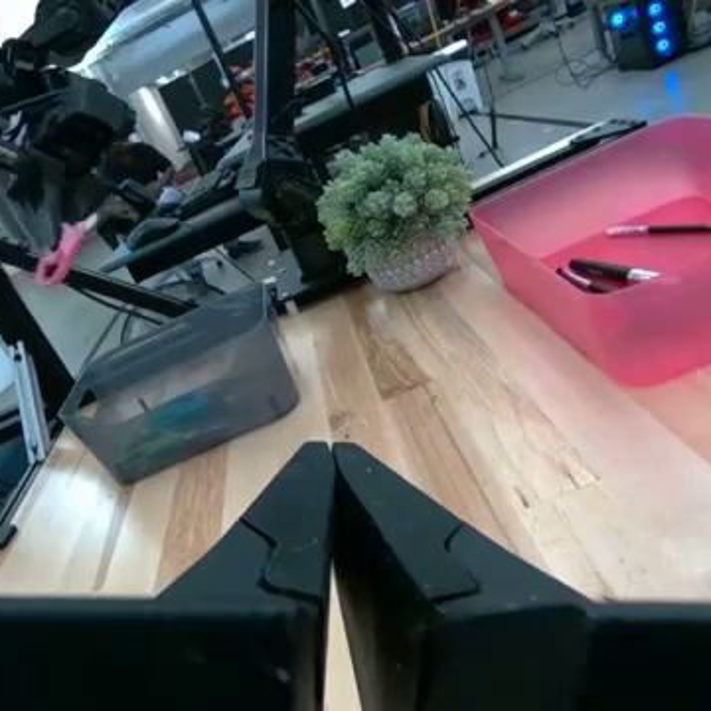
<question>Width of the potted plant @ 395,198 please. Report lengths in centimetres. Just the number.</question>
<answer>13.6</answer>
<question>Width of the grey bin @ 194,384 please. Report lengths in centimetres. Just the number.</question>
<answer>18.9</answer>
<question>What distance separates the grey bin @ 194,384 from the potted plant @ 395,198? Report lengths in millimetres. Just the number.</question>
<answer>239</answer>
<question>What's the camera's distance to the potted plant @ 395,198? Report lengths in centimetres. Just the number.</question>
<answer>56.5</answer>
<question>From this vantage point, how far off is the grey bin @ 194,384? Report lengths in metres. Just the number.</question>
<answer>0.526</answer>
